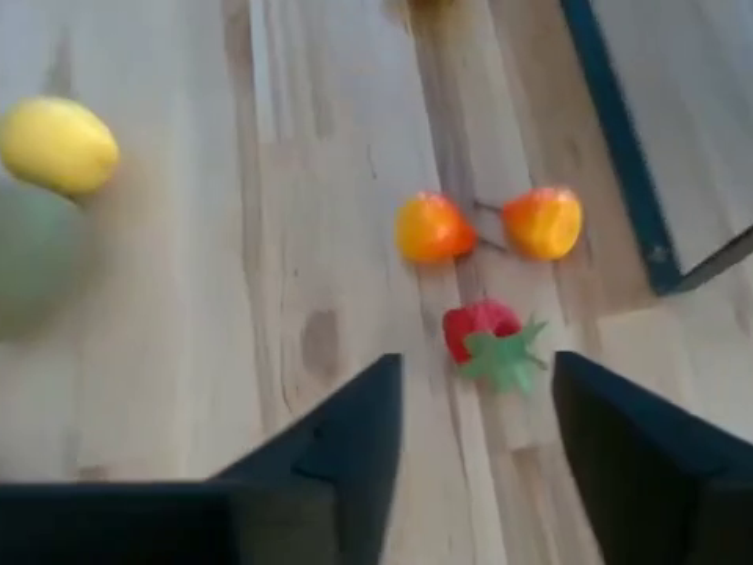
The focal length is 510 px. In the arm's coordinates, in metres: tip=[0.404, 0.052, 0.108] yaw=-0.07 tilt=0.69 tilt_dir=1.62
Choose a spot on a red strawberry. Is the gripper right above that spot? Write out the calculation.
Red strawberry: at (488, 339)
Going straight down, the gripper lands at: (489, 411)
Error right in the image: about 0.001 m
Error up in the image: about 0.025 m
Image right, in the arm's axes = (cos(yaw), sin(yaw)) = (cos(-0.07), sin(-0.07)) = (0.998, -0.070)
Image up, in the arm's axes = (-sin(yaw), cos(yaw)) = (0.070, 0.998)
Move = error right * image right + error up * image up = 0.001 * (0.998, -0.070) + 0.025 * (0.070, 0.998) = (0.003, 0.025) m
Goal = tip + move = (0.404, 0.052) + (0.003, 0.025) = (0.407, 0.077) m
Distance to move = sqrt(0.003^2 + 0.025^2) = 0.025 m
Lined up (within 0.02 m)? 0.025 >= 0.02, so no
